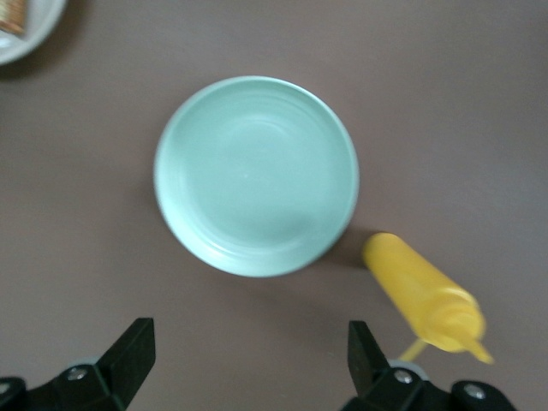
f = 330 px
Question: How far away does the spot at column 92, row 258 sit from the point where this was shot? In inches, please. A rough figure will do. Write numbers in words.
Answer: fifteen inches

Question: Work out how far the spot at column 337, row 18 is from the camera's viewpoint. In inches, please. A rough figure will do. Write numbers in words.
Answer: thirteen inches

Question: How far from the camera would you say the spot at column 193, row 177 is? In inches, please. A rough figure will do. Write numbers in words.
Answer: fourteen inches

